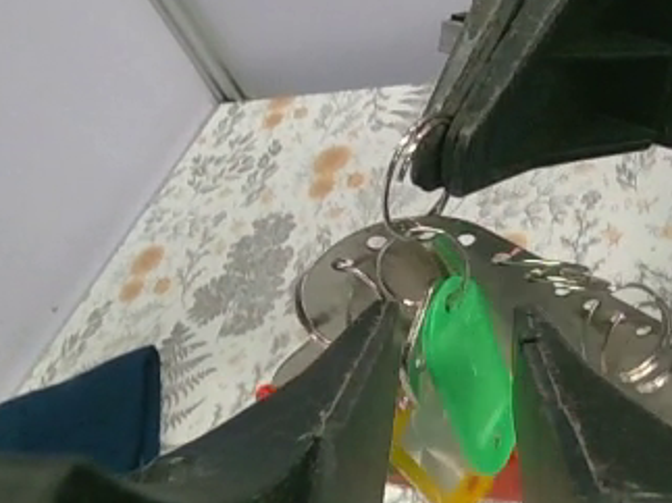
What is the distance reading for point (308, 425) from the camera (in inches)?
3.64

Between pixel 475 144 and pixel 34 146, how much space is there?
811mm

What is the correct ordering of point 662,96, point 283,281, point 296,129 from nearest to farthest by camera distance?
1. point 662,96
2. point 283,281
3. point 296,129

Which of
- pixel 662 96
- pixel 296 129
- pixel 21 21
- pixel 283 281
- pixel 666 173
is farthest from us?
pixel 296 129

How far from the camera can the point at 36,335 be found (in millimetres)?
885

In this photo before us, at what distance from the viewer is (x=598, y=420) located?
8.9 cm

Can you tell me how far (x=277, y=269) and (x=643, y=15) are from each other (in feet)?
2.029

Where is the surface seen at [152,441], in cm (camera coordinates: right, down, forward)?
(-14.6, 15.5, 69.6)

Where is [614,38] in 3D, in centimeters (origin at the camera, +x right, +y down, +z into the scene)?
(6.5, -5.0, 18.0)

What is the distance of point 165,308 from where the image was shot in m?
0.821

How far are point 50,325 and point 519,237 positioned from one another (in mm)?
510

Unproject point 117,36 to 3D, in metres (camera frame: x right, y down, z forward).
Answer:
(-0.246, -0.246, 0.962)

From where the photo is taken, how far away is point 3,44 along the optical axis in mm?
848

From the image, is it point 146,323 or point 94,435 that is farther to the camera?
point 146,323

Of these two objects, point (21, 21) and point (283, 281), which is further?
point (21, 21)

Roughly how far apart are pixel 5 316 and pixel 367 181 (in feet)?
1.248

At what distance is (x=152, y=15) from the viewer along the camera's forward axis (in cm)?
100.5

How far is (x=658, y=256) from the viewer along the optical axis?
591 millimetres

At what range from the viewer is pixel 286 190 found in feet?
2.848

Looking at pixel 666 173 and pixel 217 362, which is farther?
pixel 217 362

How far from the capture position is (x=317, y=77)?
1020mm

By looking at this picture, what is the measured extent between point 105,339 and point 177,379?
12.3cm
